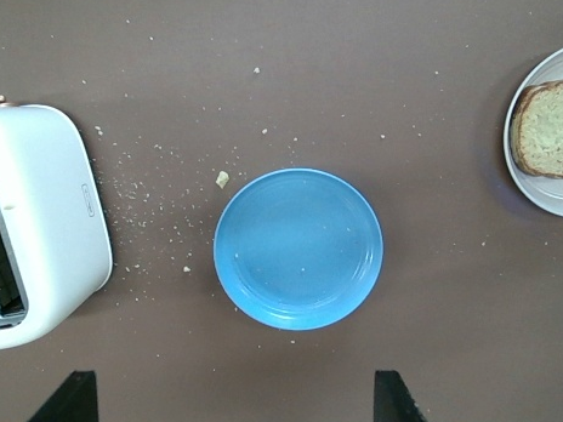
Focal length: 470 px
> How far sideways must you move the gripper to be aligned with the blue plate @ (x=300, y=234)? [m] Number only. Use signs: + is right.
0.049
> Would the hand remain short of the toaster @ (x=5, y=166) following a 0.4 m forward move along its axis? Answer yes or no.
no
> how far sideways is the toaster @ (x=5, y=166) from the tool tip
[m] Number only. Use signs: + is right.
-0.215
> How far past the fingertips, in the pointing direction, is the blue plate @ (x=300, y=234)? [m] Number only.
0.399
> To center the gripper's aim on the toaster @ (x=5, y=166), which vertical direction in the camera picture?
up
